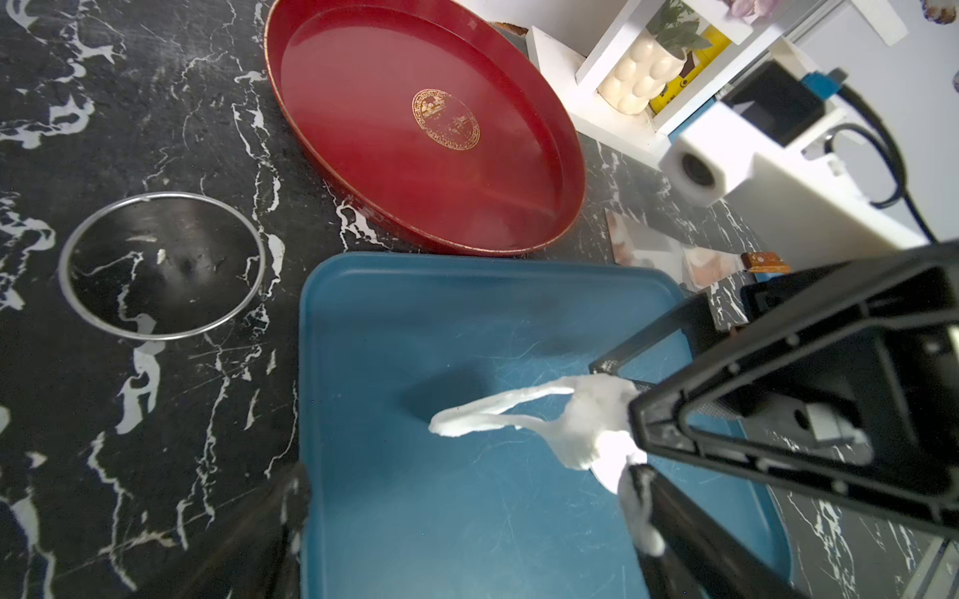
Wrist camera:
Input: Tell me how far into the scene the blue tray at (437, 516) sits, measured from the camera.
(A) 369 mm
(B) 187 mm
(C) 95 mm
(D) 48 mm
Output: (B)
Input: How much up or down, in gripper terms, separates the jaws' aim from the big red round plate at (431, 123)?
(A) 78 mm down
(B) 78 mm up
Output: (B)
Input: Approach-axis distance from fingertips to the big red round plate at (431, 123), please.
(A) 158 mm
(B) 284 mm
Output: (B)
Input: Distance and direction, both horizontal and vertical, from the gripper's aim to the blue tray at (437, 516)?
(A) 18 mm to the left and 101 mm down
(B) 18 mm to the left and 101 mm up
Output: (A)
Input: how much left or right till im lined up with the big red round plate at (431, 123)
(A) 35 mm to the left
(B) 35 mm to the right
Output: (A)
